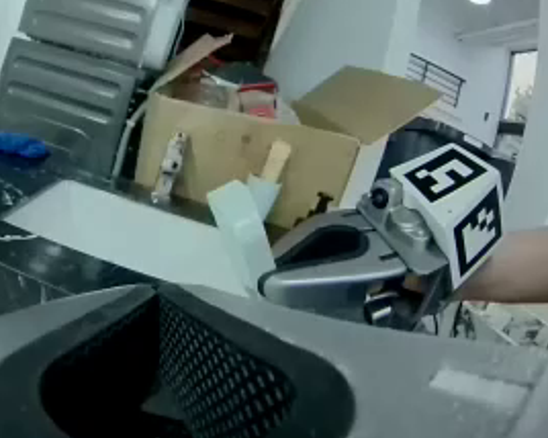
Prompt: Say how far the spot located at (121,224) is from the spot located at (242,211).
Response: Approx. 35.3cm.

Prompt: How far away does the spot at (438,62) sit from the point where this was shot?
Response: Approx. 458.4cm.

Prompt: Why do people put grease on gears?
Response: It cuts friction and wear between the teeth as they mesh.

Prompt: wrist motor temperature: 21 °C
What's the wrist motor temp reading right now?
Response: 21 °C

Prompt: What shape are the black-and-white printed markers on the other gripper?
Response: Square

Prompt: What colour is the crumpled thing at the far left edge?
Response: It's blue.

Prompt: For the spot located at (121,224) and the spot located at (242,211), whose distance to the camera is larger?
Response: The spot located at (121,224).

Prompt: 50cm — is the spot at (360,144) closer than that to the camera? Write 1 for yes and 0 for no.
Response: 0

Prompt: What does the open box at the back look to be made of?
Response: Cardboard

